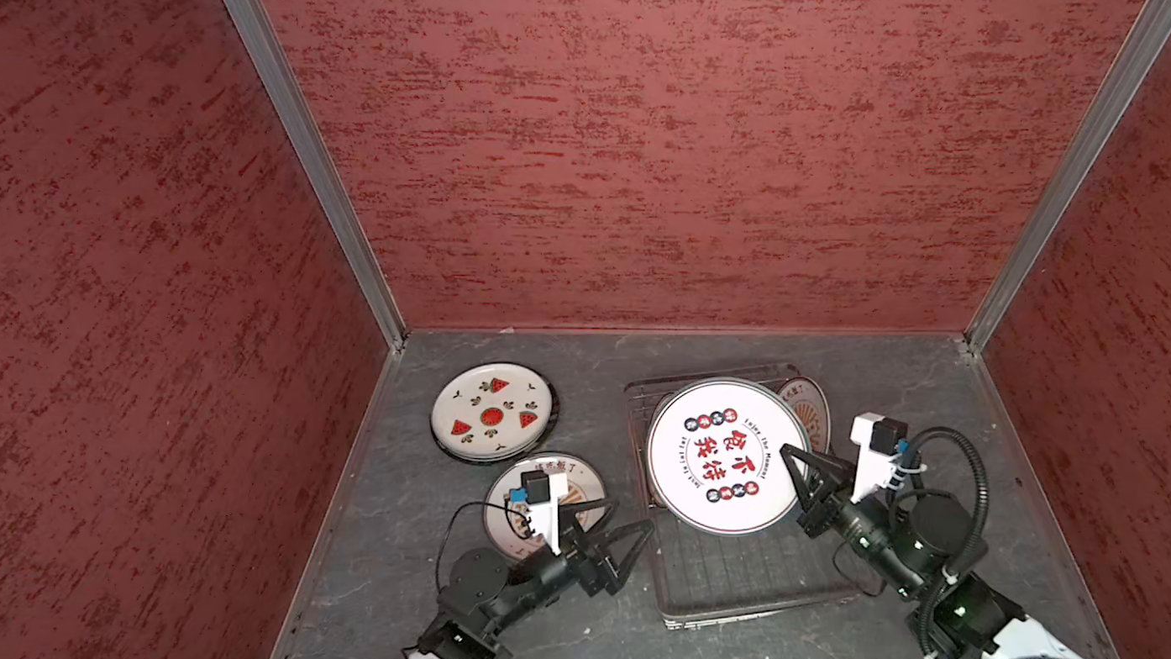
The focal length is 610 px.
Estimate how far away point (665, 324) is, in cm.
127.6
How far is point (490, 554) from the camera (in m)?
0.615
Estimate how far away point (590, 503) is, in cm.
76.5
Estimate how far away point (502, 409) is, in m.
1.084
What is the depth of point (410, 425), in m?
1.102
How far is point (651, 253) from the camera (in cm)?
112.6
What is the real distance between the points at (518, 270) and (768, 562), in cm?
70.0
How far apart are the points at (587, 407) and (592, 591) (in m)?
0.498
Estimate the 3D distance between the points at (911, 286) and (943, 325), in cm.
14.9
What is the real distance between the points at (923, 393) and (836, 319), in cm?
23.0
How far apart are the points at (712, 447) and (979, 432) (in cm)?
62.6
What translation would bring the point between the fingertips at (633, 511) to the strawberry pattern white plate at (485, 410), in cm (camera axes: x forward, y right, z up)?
34.3, -27.9, 11.2
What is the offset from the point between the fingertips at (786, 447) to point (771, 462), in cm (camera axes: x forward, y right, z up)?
0.8, -1.7, -1.9
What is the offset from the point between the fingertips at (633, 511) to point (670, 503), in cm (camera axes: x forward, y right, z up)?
2.3, 4.5, 0.5
